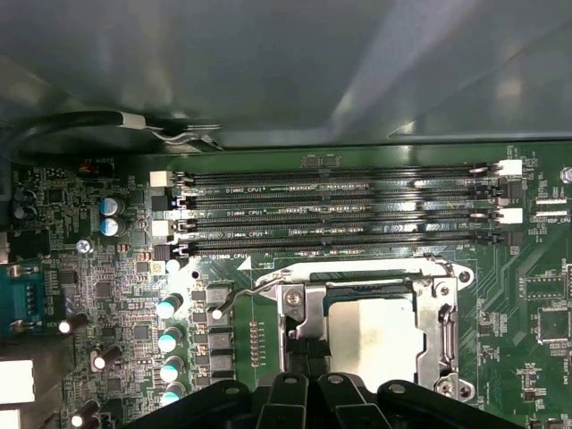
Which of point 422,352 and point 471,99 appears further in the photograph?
point 422,352

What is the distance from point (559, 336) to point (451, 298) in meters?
0.06

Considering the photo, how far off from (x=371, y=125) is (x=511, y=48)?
6.6cm

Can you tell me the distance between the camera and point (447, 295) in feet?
0.54

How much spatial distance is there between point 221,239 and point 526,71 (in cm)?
12.8

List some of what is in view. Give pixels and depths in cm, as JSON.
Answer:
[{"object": "cpu", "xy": [375, 340], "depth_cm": 16.2}]

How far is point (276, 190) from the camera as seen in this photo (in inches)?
6.48

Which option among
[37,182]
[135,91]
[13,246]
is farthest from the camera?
[37,182]

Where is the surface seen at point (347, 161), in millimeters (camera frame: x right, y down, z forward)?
(29, -27, 165)

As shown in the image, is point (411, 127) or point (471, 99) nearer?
point (471, 99)

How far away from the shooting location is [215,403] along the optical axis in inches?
4.00

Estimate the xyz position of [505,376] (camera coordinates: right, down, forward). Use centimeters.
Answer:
(10.9, 7.8, 17.3)

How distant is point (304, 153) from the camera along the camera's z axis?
0.539 ft

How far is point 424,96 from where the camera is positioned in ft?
0.33

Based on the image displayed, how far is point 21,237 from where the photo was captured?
0.15 meters

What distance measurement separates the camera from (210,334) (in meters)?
0.16

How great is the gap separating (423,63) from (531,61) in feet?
0.08

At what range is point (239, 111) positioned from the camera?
0.12 m
